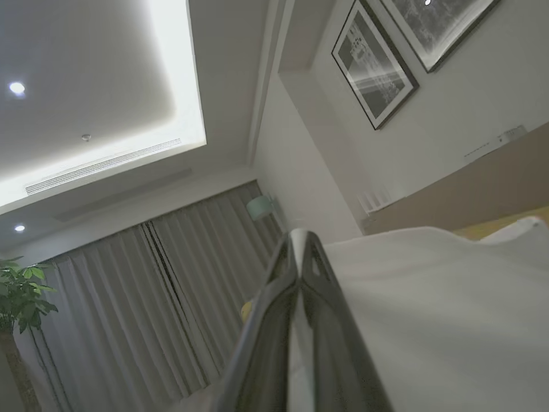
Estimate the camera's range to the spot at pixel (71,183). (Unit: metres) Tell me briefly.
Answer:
The depth at the spot at pixel (71,183) is 2.70m.
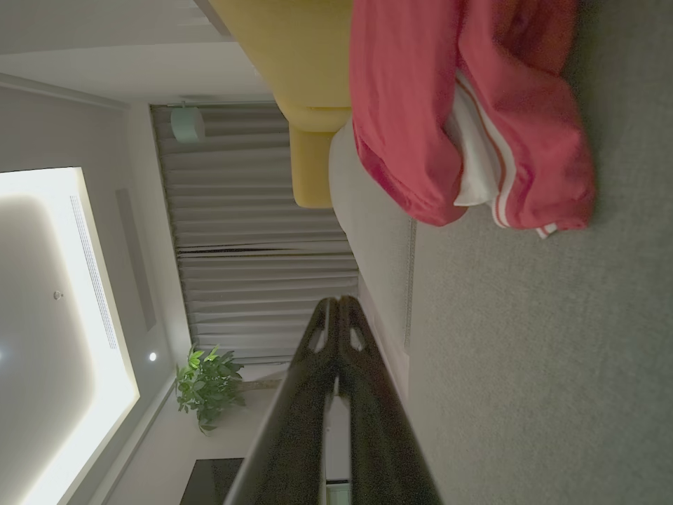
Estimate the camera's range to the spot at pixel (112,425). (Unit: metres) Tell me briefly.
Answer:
The depth at the spot at pixel (112,425) is 2.81m.
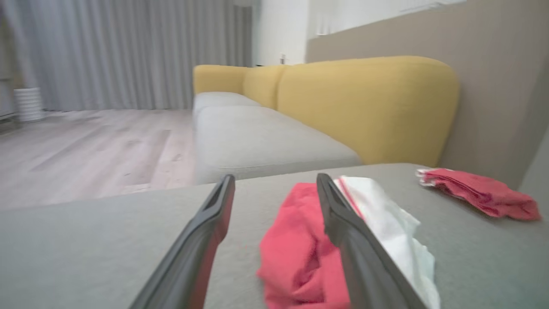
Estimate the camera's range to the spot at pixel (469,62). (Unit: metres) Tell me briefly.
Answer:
The depth at the spot at pixel (469,62) is 0.69m.
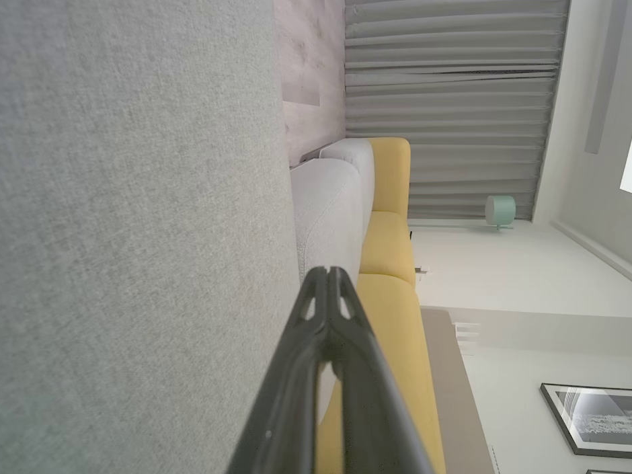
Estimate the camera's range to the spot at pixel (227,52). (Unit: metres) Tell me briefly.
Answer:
The depth at the spot at pixel (227,52) is 0.24m.
